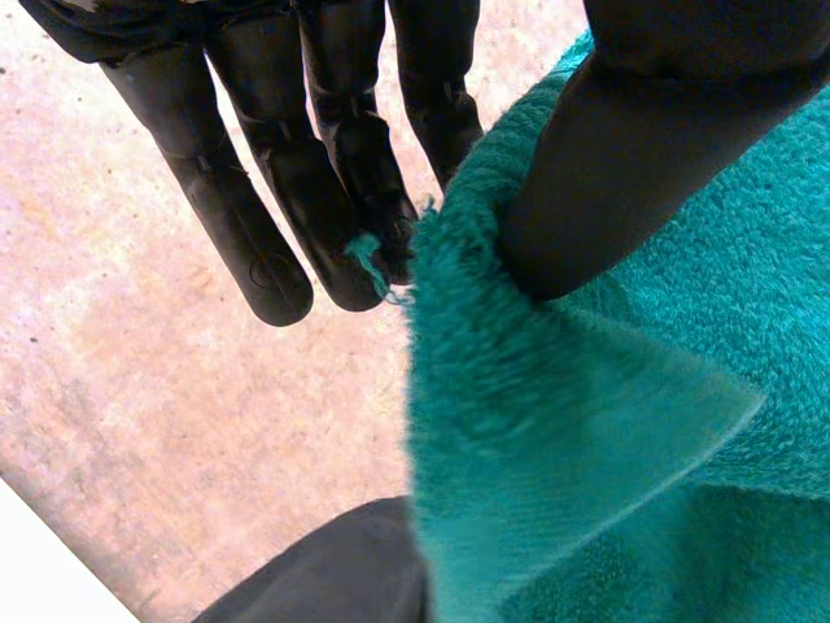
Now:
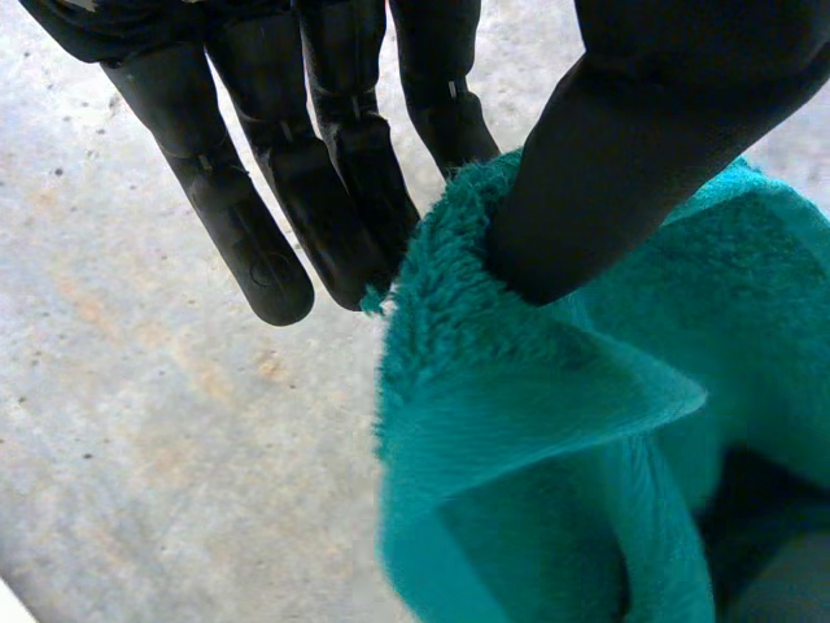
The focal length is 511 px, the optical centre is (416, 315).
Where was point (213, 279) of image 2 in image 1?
[156, 198]
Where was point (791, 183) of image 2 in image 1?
hidden
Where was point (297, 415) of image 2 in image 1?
[224, 323]
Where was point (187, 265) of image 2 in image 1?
[131, 182]
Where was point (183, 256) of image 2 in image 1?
[128, 173]
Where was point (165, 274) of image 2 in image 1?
[110, 187]
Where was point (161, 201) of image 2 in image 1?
[108, 118]
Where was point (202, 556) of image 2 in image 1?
[136, 428]
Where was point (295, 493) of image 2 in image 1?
[217, 385]
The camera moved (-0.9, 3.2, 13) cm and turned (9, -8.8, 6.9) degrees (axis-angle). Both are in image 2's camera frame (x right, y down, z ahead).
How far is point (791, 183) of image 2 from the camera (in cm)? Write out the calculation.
In image 1: hidden, so can't triangulate
Depth ≈ 65.4 cm
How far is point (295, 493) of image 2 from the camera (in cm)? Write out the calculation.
In image 1: (217, 385)
Lens distortion: small
Without the rotation = (217, 385) rotated by (-9, 8.8, -6.9) degrees = (312, 483)
Parallax in x = 312 - 295 = 17 px
Pixels from centre = 312 - 416 = -104 px
Depth = (focal length * move right - pixels from centre * move ahead) / parallax = (511 * (-0.9) - (-104) * 13) / 17 = (-459.9 - (-1352)) / 17 = 892.1 / 17 = 52.5 cm
